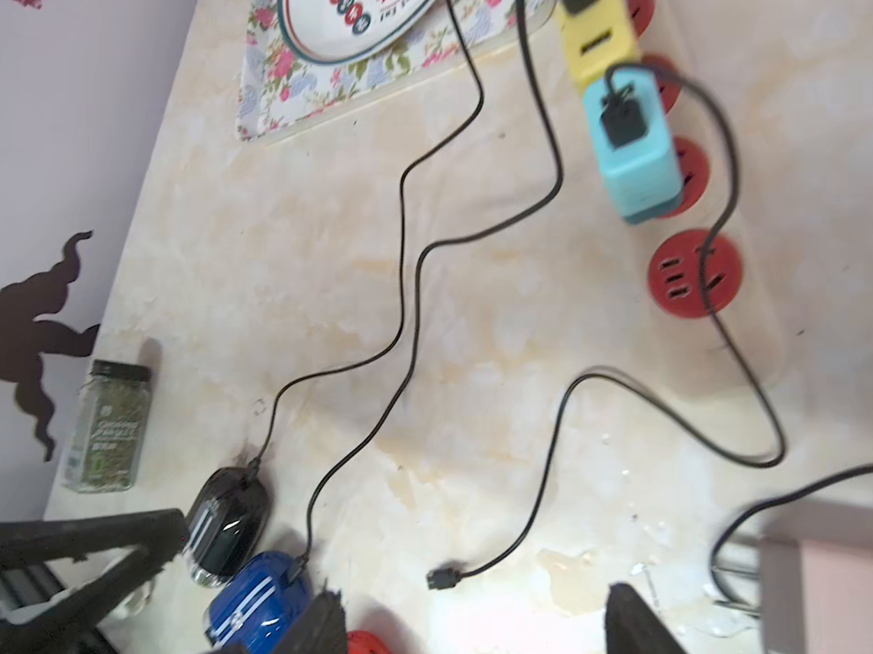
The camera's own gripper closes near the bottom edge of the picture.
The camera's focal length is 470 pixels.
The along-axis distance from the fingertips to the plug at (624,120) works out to 11.6 cm.
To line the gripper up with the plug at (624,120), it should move 5.0 cm right and 8.2 cm up.
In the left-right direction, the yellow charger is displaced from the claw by 4.8 cm right.
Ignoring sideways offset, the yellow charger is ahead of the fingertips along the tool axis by 15.3 cm.
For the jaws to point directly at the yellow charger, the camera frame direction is up.
